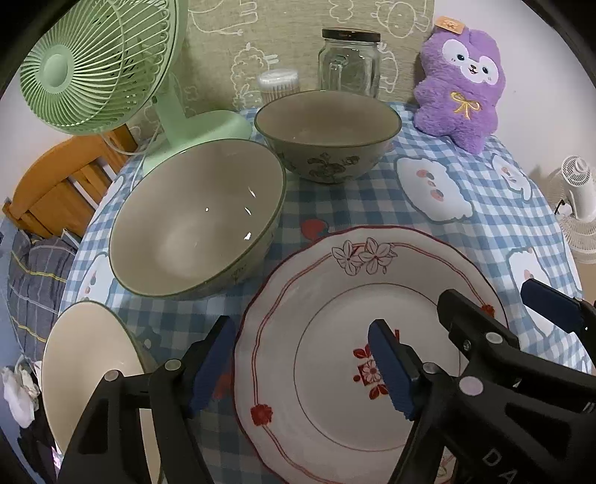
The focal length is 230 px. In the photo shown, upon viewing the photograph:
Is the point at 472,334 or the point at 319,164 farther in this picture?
the point at 319,164

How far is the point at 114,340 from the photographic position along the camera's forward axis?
9.0 cm

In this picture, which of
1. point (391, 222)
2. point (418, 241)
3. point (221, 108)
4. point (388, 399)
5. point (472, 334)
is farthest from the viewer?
point (221, 108)

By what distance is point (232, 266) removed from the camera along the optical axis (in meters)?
0.099

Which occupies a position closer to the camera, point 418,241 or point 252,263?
point 252,263

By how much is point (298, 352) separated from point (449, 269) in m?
0.114

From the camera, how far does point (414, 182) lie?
209 millimetres

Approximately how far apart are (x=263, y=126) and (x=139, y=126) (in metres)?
0.357

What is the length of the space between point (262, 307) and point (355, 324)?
2.39 inches

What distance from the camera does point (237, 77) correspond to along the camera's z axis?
0.878 feet

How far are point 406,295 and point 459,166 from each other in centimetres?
20.0

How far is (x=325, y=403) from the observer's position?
0.392 feet

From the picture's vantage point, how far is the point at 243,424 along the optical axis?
94 millimetres

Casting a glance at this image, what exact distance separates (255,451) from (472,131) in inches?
15.82

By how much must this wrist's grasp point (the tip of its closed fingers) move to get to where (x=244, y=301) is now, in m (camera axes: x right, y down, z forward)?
(-0.041, -0.005, 0.032)

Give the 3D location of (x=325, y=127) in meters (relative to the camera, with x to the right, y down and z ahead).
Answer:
(0.025, -0.136, 0.206)

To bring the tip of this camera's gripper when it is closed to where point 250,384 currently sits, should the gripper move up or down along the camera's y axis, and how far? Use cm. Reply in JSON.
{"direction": "down", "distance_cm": 3.1}

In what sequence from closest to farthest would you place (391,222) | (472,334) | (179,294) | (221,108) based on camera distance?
1. (472,334)
2. (179,294)
3. (391,222)
4. (221,108)

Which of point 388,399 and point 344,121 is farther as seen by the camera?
point 344,121

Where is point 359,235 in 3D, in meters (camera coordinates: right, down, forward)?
(0.038, -0.016, 0.144)

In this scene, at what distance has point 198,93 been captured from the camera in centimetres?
28.1

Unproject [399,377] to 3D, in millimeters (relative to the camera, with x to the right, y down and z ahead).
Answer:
(36, 43, 70)

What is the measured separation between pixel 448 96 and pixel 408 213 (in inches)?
7.83

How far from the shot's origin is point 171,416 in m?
0.048

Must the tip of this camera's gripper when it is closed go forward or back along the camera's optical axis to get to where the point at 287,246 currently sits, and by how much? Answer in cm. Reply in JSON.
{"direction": "forward", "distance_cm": 5.2}

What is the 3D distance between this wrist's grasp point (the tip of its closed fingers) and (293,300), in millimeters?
12

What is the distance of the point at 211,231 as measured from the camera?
16.9 centimetres
